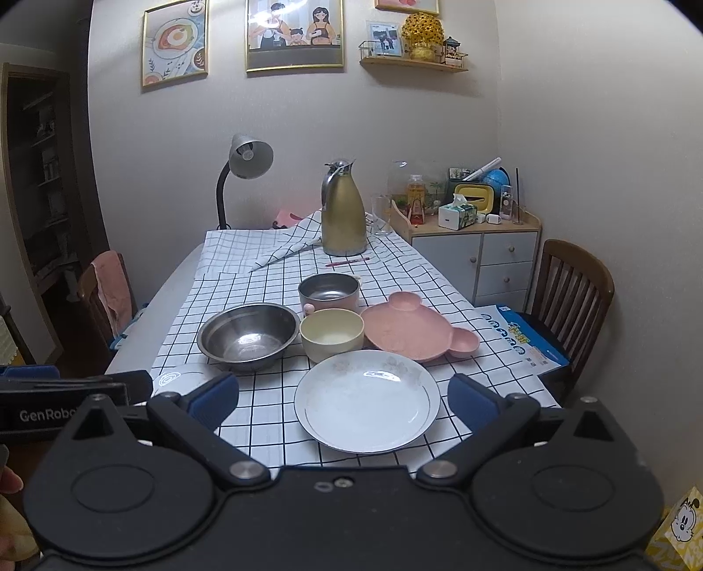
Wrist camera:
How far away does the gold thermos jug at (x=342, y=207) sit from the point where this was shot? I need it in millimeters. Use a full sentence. The camera depth at the gold thermos jug at (x=342, y=207) is 915 mm.
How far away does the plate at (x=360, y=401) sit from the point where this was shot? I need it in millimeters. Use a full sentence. The camera depth at the plate at (x=360, y=401) is 463 mm.
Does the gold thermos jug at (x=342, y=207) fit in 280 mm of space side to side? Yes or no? yes
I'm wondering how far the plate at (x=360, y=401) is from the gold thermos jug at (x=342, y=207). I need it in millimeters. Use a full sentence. Going straight from the gold thermos jug at (x=342, y=207) to the plate at (x=360, y=401) covers 615 mm.
